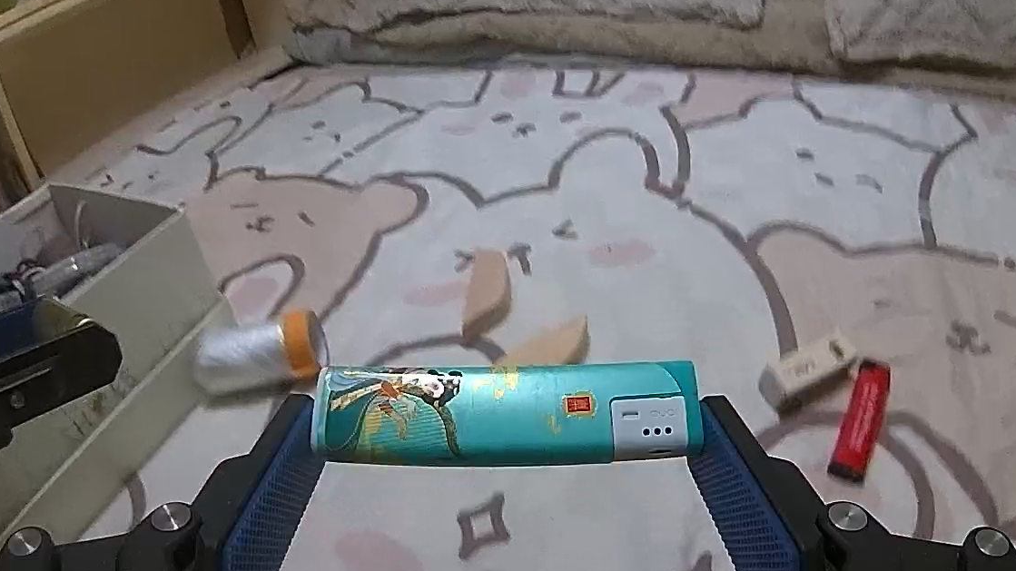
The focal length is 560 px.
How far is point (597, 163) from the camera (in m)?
0.505
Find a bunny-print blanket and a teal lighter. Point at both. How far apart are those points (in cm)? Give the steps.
Bunny-print blanket: at (913, 320), depth: about 28.0 cm
Teal lighter: at (509, 413), depth: about 10.6 cm
Difference in the image plane: about 25.1 cm
Depth difference = 28.0 - 10.6 = 17.4 cm
Straight-line distance = sqrt(difference in the image plane^2 + depth difference^2) = sqrt(25.1^2 + 17.4^2) = 30.5 cm
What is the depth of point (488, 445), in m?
0.103
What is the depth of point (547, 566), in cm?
21.0
